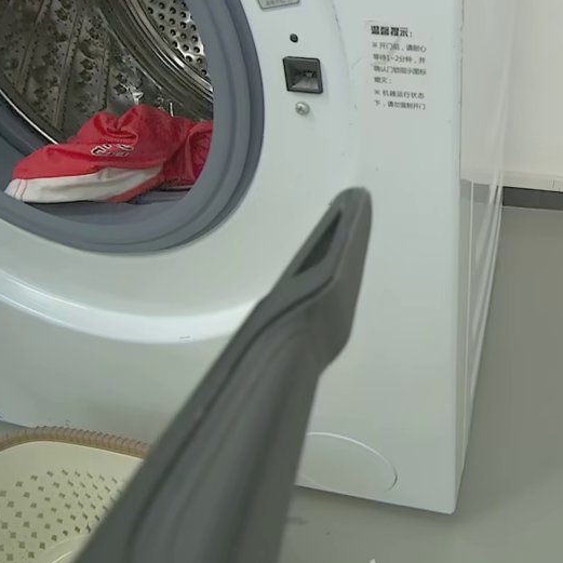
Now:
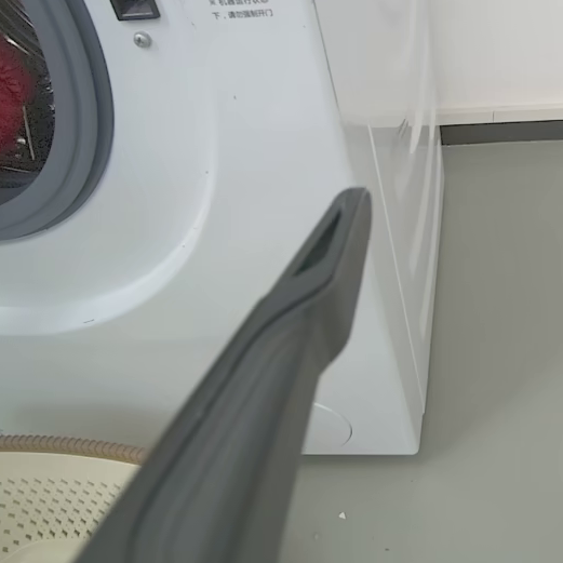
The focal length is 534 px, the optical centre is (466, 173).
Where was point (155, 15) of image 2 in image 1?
[318, 91]
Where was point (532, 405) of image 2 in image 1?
out of view
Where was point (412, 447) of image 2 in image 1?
[449, 506]
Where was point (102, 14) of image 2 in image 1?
[273, 82]
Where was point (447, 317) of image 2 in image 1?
[492, 378]
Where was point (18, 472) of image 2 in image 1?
[88, 466]
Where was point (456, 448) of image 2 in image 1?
[489, 513]
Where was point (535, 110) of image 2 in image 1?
out of view
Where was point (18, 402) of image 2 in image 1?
[95, 398]
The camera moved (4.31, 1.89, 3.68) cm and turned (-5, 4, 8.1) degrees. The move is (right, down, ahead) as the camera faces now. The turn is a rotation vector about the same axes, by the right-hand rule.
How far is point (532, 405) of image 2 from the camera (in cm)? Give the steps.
Match in image 1: out of view, so can't triangulate
Depth by eye: about 58.8 cm
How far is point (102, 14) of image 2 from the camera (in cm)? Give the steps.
Match in image 1: (273, 82)
Lens distortion: too large to triangulate
Depth by eye: about 28.1 cm
